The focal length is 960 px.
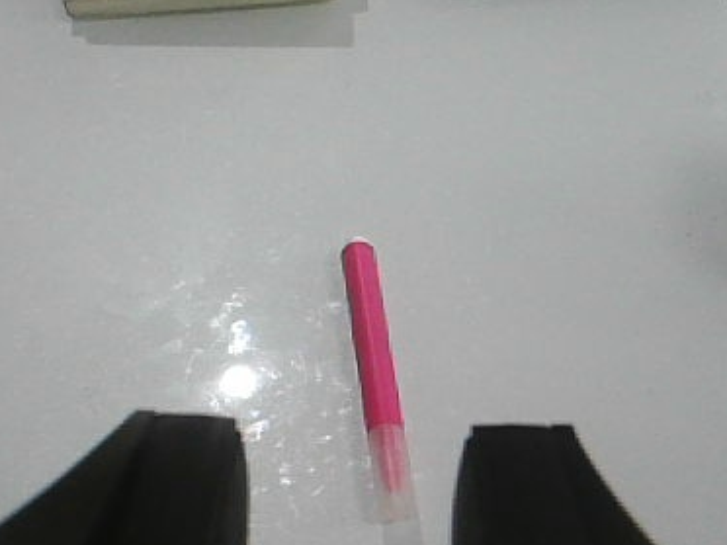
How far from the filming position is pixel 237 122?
0.50 meters

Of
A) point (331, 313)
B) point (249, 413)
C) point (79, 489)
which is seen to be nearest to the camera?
point (79, 489)

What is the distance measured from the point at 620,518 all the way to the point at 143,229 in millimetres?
389

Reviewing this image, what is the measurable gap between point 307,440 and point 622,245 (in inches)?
6.89

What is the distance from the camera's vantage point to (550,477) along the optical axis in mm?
103

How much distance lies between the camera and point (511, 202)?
1.531 feet

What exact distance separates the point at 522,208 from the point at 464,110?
2.79 inches

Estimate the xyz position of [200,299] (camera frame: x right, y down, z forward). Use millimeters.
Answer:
(-74, 12, 436)

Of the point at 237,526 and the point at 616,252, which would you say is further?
the point at 616,252

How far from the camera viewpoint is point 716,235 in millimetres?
453

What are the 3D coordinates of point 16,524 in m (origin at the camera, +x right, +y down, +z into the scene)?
(-0.032, 0.023, 0.089)

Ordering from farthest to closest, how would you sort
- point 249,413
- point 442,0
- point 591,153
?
1. point 442,0
2. point 591,153
3. point 249,413

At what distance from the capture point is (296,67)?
0.53 metres

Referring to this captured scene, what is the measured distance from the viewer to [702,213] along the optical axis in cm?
46.0

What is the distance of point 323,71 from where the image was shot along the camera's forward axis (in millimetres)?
522

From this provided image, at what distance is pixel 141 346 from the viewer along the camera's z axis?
1.382 feet

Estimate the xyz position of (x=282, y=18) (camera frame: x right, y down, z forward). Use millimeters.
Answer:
(-46, -146, 549)

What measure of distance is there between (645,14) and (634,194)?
0.14m

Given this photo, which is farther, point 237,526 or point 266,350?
point 266,350

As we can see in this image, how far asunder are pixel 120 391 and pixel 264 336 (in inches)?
2.58

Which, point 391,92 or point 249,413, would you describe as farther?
point 391,92

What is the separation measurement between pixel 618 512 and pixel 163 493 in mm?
47

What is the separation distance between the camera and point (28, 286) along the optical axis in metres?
0.44
